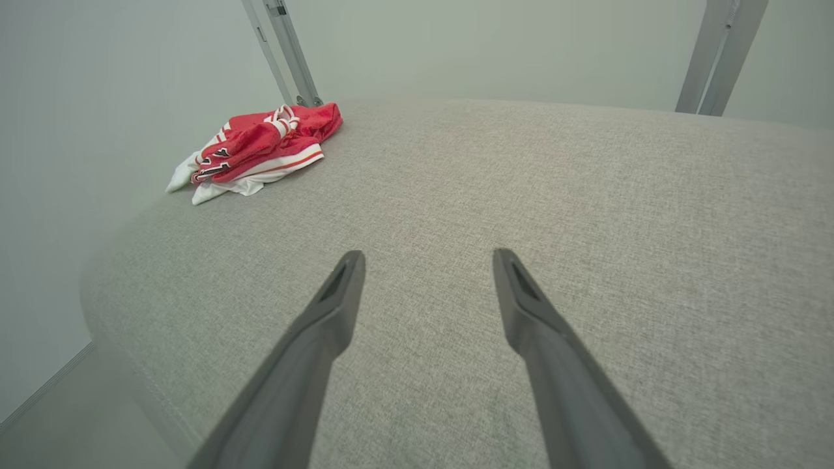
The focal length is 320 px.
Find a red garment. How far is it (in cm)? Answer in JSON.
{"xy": [258, 137], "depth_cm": 32.3}
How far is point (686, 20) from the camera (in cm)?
49.1
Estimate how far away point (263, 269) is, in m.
0.26
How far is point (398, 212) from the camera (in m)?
0.27
